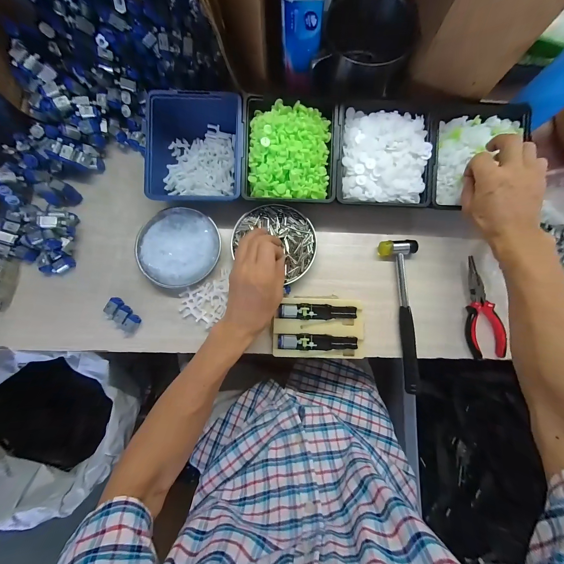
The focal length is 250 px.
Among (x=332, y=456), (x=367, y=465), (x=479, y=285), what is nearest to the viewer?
(x=367, y=465)

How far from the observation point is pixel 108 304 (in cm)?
38.5

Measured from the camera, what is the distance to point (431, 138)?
37.6 centimetres

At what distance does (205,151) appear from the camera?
430mm

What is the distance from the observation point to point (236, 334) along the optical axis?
0.310 meters

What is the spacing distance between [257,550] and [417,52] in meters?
0.676

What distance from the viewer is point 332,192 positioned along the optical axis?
37.7cm

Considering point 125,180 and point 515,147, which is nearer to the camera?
point 515,147

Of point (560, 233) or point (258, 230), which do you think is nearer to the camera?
point (258, 230)

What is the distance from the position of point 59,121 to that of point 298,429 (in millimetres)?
630

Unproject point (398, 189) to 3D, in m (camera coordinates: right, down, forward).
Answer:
(0.177, -0.141, 0.376)

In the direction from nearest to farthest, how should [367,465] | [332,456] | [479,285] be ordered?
[367,465], [332,456], [479,285]

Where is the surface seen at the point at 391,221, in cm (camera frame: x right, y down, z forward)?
(18.5, -10.2, 41.8)

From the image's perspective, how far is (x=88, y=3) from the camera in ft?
1.210

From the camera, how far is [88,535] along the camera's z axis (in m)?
0.230

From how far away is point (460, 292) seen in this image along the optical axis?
41.1 centimetres

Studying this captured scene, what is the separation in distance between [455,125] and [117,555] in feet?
2.195

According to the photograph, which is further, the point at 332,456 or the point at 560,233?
the point at 560,233

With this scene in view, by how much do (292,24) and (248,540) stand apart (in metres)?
0.645

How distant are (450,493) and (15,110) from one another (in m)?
1.061

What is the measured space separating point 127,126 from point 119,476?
0.522 meters

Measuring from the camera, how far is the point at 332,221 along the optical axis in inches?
16.38

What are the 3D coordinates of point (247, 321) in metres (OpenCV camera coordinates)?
(-0.042, 0.049, 0.305)
